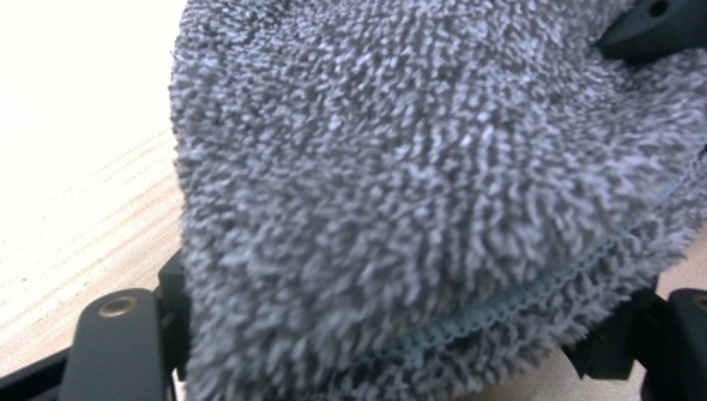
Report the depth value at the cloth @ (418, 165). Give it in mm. 54 mm
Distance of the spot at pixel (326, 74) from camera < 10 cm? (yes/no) yes
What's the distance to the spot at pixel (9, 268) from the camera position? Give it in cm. 10.5 cm
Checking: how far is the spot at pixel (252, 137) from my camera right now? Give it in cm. 6.5 cm
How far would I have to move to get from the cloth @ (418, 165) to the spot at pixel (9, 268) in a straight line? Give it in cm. 12.1 cm
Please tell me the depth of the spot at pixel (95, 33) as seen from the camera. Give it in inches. 6.2 in
